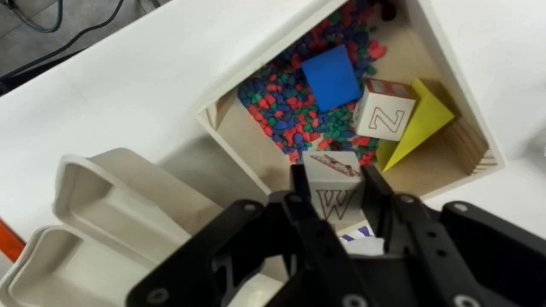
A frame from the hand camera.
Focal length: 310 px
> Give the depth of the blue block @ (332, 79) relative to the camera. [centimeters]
around 20.0 cm
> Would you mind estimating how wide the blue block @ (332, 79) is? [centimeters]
around 2.9 cm
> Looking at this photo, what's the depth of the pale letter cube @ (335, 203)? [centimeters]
around 16.6 cm
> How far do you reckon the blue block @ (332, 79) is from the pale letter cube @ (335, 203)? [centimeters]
around 8.2 cm
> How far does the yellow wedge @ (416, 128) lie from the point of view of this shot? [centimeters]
around 20.4 cm
